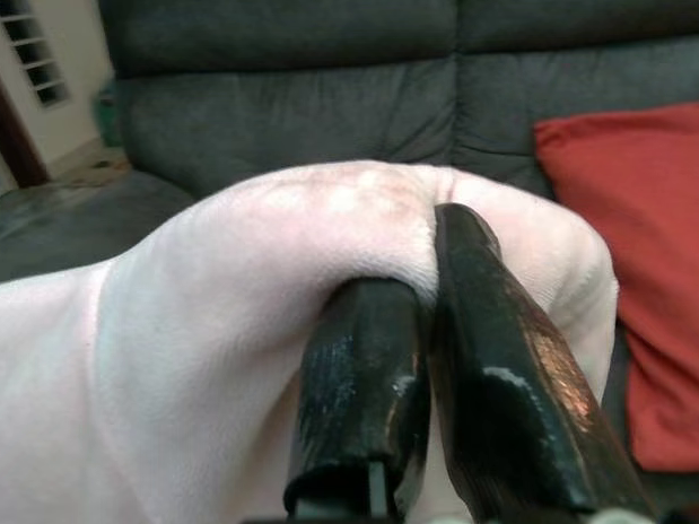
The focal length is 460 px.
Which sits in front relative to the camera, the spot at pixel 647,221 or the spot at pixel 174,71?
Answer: The spot at pixel 647,221
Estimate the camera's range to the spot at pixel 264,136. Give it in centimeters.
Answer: Approximately 89.2 cm
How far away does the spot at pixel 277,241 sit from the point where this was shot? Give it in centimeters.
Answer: Approximately 7.2 cm
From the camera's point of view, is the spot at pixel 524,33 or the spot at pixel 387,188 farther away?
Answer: The spot at pixel 524,33
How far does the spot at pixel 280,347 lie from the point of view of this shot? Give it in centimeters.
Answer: Approximately 7.5 cm
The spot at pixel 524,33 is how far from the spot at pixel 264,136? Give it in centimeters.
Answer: Approximately 51.6 cm
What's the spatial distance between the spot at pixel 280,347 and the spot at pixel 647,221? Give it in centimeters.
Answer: Approximately 67.4 cm
